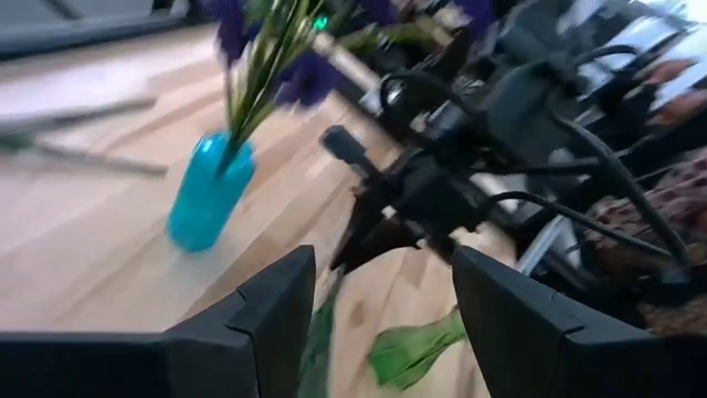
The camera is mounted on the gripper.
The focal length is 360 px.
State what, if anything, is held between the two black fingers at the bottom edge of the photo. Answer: Nothing appears to be gripped between the two black fingers.
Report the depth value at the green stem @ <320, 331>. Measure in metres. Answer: roughly 0.390 m
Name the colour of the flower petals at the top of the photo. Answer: Purple
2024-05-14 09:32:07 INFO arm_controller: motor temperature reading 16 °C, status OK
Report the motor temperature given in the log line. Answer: The motor temperature in the log line is 16 °C.
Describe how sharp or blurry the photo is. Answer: Blurry overall
